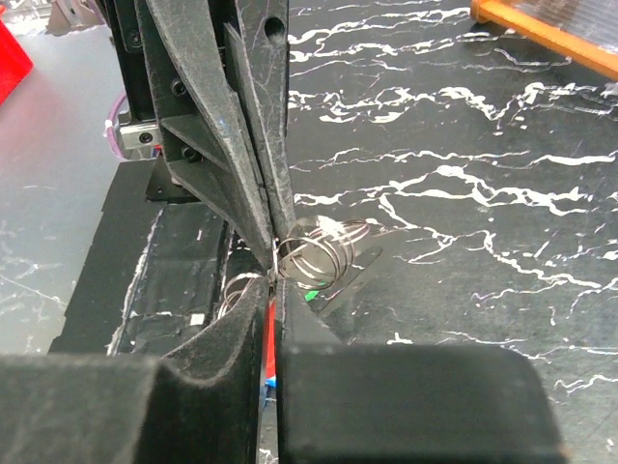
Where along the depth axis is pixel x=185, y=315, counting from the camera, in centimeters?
about 31.6 cm

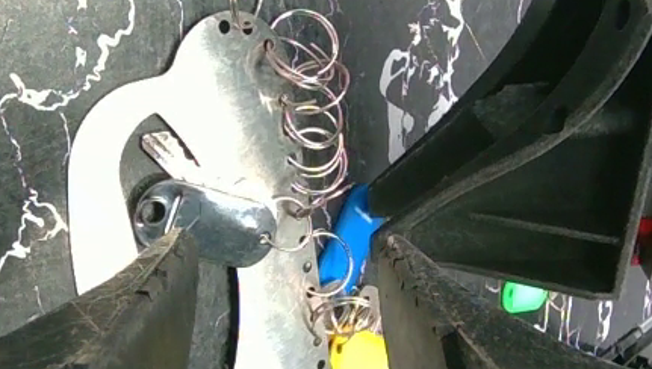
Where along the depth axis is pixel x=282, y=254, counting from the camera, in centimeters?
about 22.8 cm

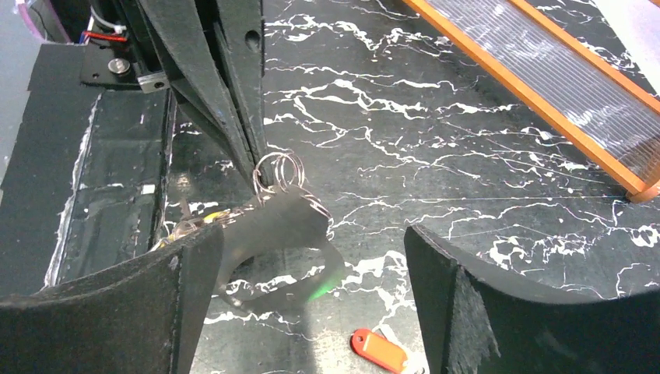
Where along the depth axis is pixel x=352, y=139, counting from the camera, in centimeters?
about 36.9 cm

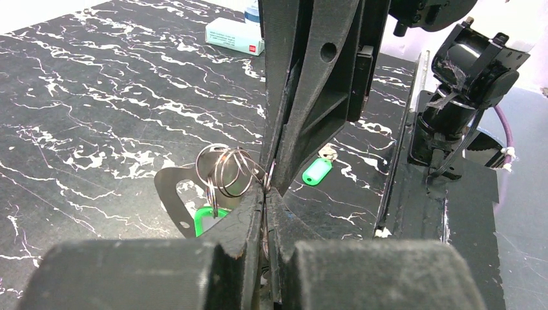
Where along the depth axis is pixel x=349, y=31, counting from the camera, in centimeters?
about 14.7 cm

